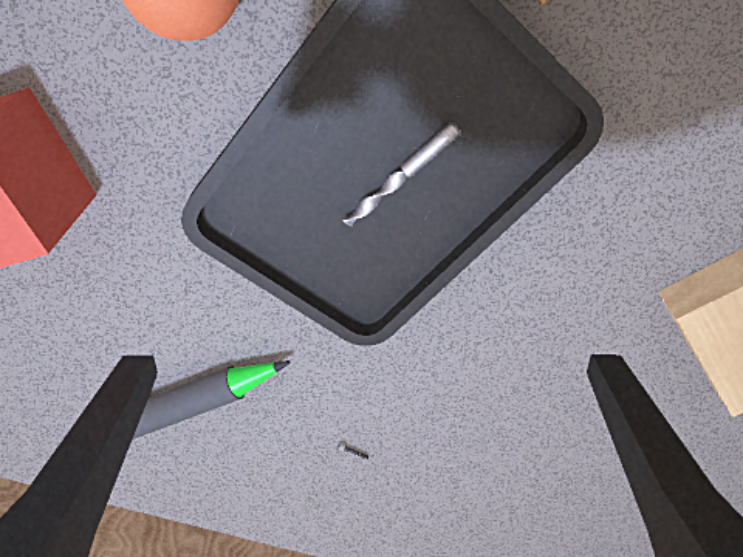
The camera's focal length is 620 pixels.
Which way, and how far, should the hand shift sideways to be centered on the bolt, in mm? 15mm to the left, more or less.
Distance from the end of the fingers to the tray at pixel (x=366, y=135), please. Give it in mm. roughly 130mm
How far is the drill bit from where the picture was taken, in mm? The drill bit sits about 257mm away.
